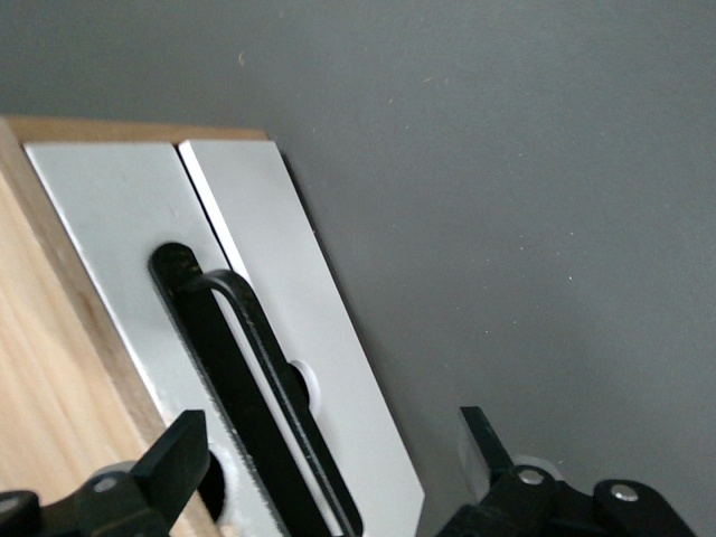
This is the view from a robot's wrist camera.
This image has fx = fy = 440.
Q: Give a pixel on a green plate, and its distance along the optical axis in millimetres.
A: not in this picture
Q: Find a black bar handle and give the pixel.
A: (x=256, y=379)
